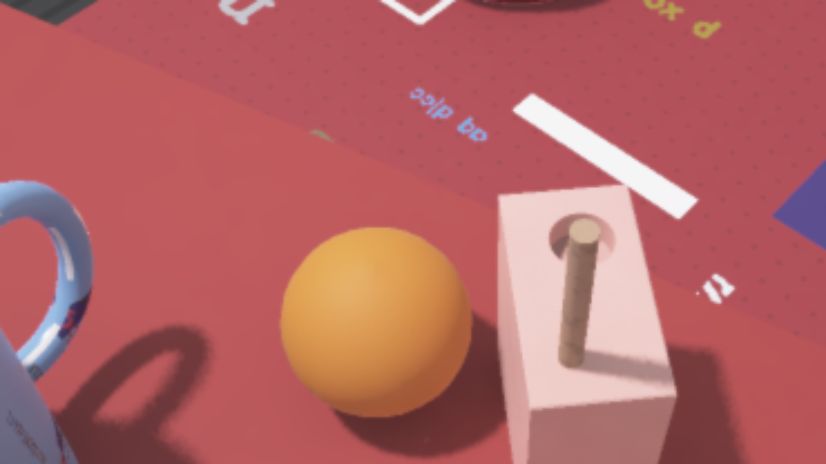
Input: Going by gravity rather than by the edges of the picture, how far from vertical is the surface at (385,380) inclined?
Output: ~21°
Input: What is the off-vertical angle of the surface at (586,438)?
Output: ~0°
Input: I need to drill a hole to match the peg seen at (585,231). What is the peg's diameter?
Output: ~6 millimetres
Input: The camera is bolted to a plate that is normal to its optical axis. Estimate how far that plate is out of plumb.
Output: ~53°
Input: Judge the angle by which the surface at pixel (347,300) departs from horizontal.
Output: ~23°
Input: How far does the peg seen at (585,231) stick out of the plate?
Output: ~50 millimetres
